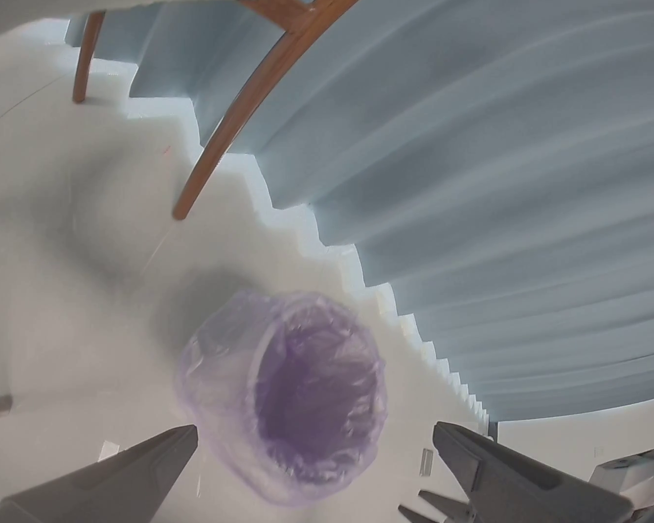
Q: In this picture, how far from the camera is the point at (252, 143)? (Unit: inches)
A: 22.1 inches or so.
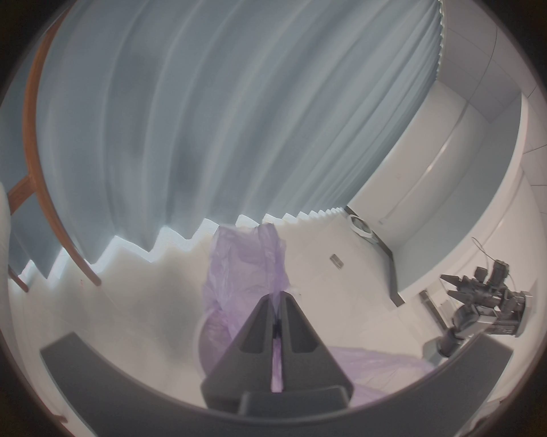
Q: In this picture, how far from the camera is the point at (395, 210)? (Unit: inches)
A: 66.5 inches or so.
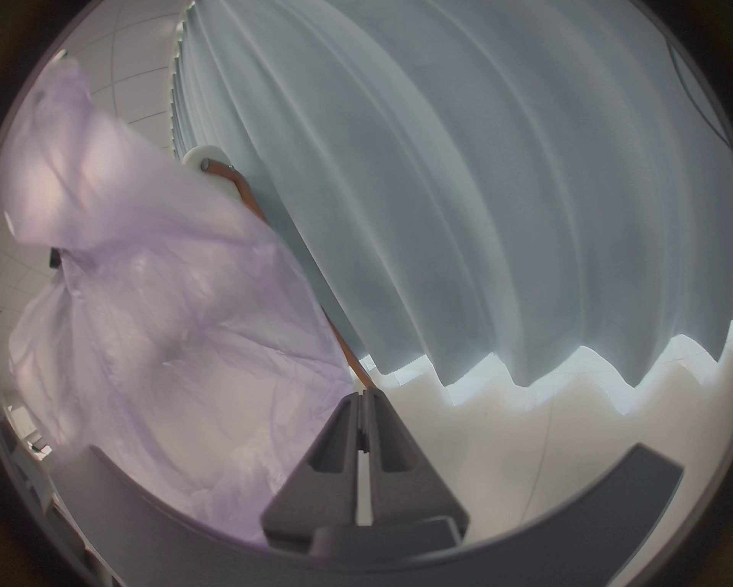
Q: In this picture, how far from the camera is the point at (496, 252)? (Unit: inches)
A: 8.2 inches or so.
